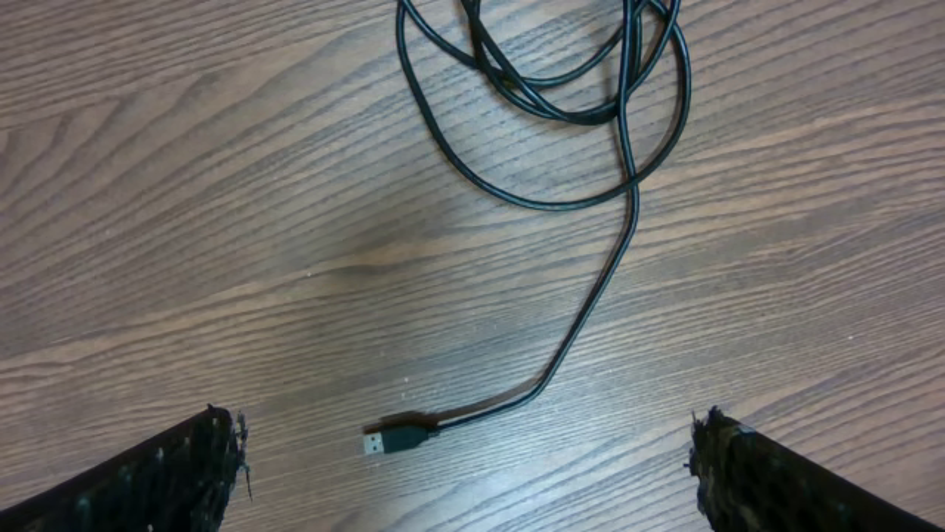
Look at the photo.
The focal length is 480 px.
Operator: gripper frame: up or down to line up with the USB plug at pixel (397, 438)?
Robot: down
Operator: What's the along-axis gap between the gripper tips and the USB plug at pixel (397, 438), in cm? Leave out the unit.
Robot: 15.1
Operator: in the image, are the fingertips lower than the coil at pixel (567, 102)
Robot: yes
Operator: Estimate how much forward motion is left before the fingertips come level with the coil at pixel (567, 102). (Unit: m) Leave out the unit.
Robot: 0.218
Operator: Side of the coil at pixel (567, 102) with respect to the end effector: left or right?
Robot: right
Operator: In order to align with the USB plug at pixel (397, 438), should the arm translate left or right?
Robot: left
